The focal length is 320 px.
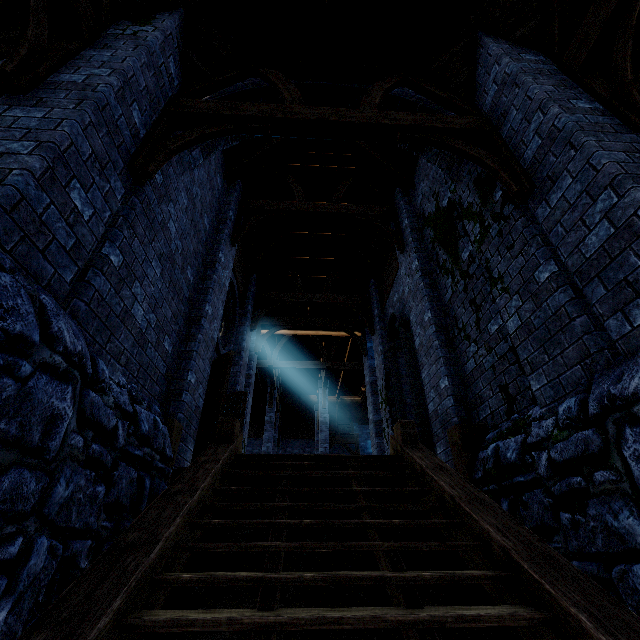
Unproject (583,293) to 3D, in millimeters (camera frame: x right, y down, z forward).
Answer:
(2430, -244, 2951)

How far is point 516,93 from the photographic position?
3943 mm

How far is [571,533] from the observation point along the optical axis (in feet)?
8.39

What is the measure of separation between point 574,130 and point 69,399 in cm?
482

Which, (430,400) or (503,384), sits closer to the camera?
(503,384)

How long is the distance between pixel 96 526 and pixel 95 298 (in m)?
1.86

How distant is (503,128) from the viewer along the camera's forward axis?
4.19 m

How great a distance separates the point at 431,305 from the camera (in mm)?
6652

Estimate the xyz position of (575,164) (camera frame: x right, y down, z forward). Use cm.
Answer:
(242, -148, 304)

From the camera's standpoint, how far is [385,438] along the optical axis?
955 centimetres

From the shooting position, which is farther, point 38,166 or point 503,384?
point 503,384

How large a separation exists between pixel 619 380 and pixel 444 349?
3607 mm

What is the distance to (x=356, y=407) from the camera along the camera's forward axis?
84.4ft

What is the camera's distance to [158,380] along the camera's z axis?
4875 millimetres

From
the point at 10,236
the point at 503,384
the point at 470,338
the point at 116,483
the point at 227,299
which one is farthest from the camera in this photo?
the point at 227,299

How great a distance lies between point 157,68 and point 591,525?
20.8ft

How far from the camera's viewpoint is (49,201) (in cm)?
236

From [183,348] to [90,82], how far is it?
12.7 ft

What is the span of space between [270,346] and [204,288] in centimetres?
1291

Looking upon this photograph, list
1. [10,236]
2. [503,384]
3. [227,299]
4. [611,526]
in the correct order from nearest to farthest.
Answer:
[10,236]
[611,526]
[503,384]
[227,299]

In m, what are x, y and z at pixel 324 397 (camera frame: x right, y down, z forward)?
(0.26, 4.47, 18.44)

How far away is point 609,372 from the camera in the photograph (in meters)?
2.60
